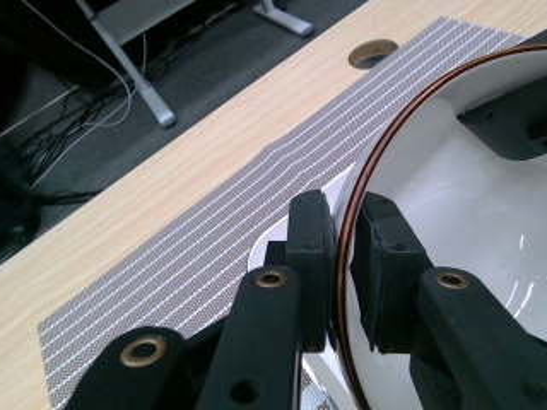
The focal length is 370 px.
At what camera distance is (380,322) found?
7.4 centimetres

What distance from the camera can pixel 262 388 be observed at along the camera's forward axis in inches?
1.87

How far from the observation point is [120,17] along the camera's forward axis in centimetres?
161.6

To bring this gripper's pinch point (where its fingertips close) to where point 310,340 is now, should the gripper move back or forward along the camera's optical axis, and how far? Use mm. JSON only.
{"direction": "back", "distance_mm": 36}

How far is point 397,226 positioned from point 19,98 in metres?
2.21

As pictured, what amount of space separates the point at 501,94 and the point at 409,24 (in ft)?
1.07

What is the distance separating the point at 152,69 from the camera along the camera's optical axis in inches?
77.95

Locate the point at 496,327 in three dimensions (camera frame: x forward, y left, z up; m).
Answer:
(0.054, -0.034, -0.019)

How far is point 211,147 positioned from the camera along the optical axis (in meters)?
0.36

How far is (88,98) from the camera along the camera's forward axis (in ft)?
6.52

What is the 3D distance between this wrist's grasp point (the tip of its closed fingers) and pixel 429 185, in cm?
4.2

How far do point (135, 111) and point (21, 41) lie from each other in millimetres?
504

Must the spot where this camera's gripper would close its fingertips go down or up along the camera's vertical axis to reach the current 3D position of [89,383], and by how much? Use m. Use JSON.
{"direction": "down", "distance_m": 0.017}

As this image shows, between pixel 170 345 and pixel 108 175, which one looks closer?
pixel 170 345

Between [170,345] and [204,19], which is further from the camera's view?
[204,19]

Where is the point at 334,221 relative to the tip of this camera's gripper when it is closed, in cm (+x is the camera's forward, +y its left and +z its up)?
(-1.6, 0.4, 0.3)

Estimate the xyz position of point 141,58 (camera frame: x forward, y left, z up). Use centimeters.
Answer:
(186.7, 63.9, 71.3)

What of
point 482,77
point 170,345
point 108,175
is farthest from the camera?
point 108,175

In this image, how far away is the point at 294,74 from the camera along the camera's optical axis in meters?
0.38

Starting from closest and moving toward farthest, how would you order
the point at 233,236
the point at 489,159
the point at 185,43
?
the point at 489,159 → the point at 233,236 → the point at 185,43

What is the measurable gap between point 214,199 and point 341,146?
0.366ft

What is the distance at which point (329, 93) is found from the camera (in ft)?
1.13

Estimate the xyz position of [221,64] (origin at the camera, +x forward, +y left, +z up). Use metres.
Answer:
(1.836, 0.249, 0.688)

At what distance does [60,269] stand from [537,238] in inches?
13.48

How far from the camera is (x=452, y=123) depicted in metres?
0.10

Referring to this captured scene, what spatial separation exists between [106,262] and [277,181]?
0.500ft

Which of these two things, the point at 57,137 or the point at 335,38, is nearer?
the point at 335,38
